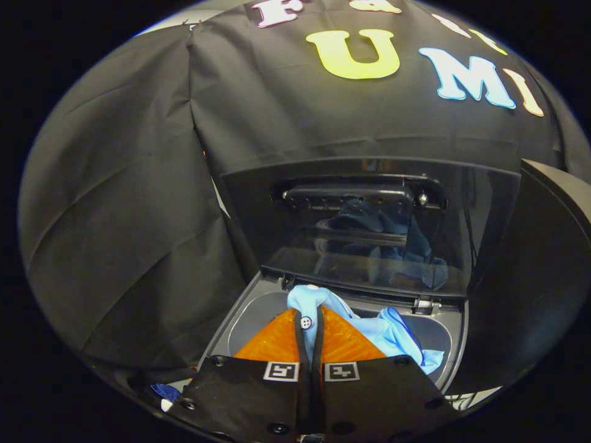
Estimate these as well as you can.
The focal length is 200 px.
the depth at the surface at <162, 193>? 54.4 centimetres
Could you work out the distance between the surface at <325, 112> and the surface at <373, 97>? 18.2 centimetres
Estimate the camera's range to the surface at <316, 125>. 61.7 centimetres
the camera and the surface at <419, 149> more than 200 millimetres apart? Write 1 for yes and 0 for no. 1
